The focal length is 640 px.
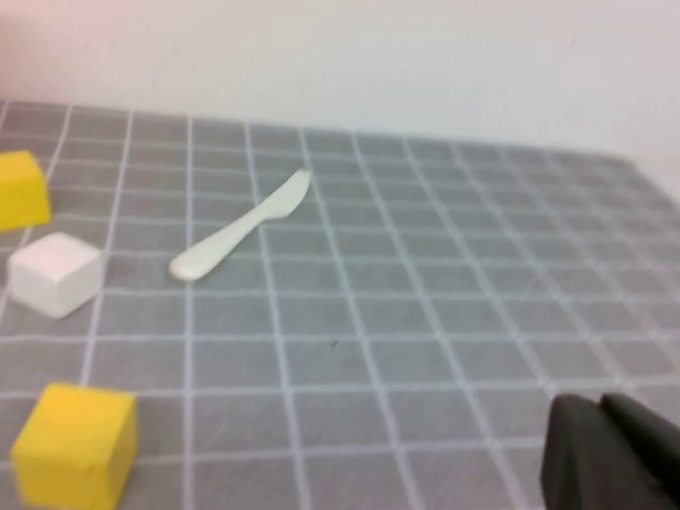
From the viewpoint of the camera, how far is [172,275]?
1.239 ft

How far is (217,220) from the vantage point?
1.425 ft

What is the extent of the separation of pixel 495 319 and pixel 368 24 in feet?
0.92

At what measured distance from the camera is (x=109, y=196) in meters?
0.44

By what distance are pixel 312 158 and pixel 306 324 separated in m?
0.21

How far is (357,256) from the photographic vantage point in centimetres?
42.5

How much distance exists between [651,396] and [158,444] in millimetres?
263

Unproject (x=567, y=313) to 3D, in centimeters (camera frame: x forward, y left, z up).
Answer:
(41.0, -14.6, -2.8)

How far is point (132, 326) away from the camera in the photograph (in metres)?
0.34

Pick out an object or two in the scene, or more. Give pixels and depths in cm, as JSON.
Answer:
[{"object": "white knife", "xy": [236, 231], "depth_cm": 41.6}]

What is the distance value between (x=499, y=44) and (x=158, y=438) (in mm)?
442

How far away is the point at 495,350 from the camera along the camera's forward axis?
0.37 metres

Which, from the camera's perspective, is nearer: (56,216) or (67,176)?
(56,216)

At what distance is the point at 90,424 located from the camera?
24.2 cm

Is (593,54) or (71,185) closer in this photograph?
(71,185)

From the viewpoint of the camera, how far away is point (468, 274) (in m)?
0.43

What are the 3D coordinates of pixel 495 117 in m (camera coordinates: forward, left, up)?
(0.602, -0.147, 0.141)

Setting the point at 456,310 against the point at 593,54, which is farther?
the point at 593,54
